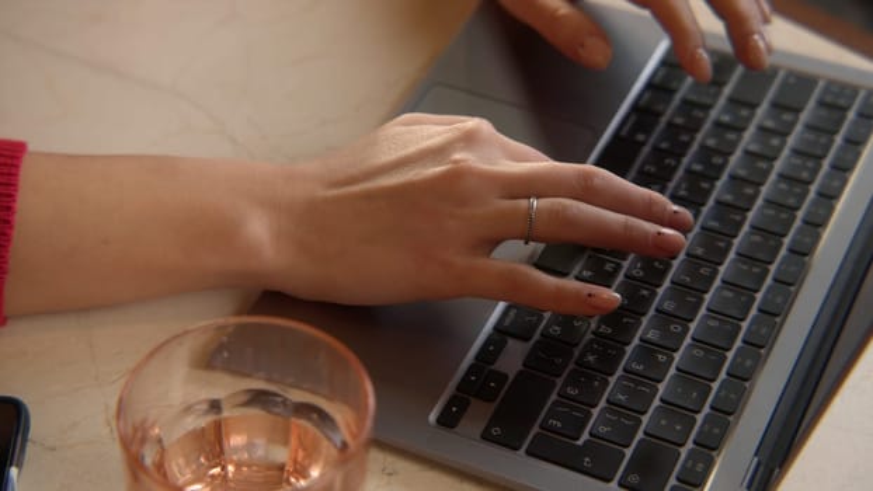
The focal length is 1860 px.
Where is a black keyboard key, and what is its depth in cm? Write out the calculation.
Pixel: (578, 456)
Opposite edges: (528, 445), (619, 465)
Span in pixels = sqrt((619 - 528)**2 + (465 - 445)**2) = 93 px
Actual span ~ 3.3 cm
Distance = focal length * actual span / span in pixels = 1860 * 3.3 / 93 = 66.0 cm
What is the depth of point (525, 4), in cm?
84.8
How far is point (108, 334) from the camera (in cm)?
70.7
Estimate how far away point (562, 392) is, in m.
0.680
